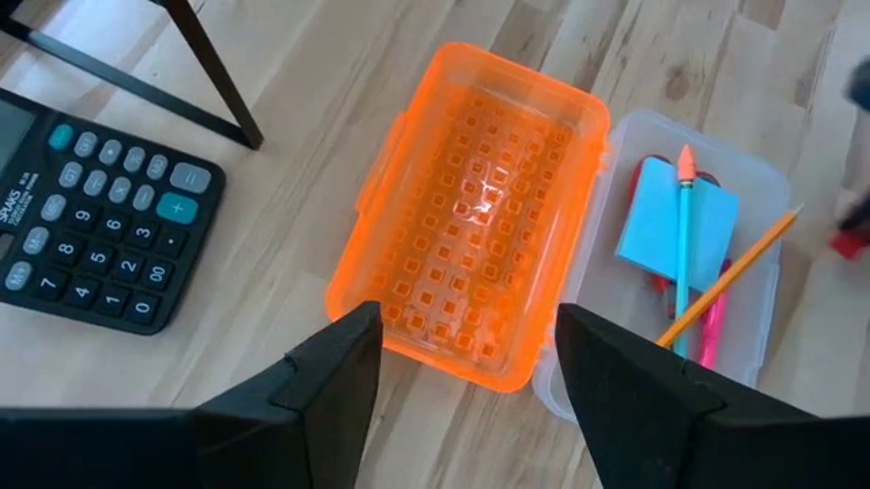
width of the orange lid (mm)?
It measures about 146 mm.
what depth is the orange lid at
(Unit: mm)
It's about 321 mm away.
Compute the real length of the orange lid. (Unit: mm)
220 mm, roughly.
